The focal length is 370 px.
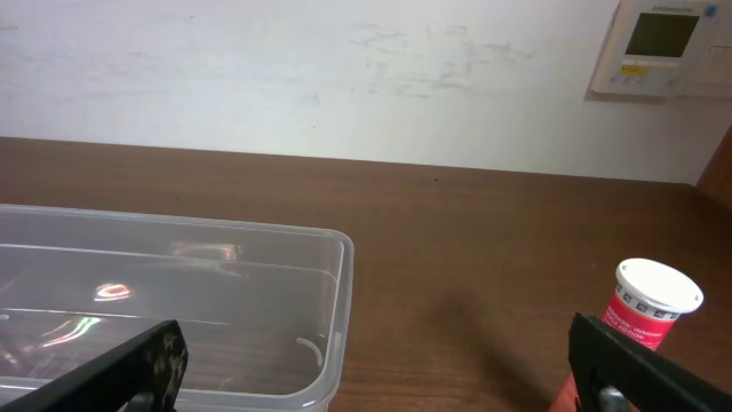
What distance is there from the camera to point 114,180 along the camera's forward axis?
52.1cm

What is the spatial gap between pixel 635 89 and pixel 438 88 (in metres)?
0.285

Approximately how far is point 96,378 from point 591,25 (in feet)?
2.113

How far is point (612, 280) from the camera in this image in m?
0.393

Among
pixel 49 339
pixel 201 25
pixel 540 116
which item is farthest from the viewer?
pixel 540 116

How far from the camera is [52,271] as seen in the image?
11.33 inches

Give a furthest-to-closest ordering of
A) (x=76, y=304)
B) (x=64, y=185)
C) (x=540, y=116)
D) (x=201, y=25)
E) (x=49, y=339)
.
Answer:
(x=540, y=116) → (x=201, y=25) → (x=64, y=185) → (x=76, y=304) → (x=49, y=339)

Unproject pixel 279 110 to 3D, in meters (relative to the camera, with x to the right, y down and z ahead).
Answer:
(-0.134, -0.152, 0.599)

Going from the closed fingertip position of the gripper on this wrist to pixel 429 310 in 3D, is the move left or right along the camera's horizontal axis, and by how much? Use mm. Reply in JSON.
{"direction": "right", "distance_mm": 61}

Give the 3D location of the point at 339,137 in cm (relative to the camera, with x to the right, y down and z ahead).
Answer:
(-3.9, -11.1, 61.7)

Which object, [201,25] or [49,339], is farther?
[201,25]

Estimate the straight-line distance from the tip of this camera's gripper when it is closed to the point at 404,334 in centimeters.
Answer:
23.4

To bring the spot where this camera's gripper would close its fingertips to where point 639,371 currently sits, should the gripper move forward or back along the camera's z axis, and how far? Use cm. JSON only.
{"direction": "back", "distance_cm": 2.9}

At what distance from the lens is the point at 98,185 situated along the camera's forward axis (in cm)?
50.6

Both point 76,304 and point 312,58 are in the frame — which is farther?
point 312,58

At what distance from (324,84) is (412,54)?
5.54 inches

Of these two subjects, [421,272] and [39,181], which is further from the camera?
[39,181]

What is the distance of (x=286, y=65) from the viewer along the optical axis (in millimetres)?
565

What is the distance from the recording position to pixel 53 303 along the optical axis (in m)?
0.309

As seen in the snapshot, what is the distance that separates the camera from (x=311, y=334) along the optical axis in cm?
30.7

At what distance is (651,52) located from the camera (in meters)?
0.509

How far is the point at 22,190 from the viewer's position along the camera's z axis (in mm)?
481

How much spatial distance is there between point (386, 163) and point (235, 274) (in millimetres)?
393

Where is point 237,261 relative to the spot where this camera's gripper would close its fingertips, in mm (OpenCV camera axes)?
(-93, 8, 182)

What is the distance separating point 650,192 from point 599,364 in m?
0.656

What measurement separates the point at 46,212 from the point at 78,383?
27.0cm

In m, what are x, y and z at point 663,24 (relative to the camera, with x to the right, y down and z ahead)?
(0.402, -0.240, 0.491)
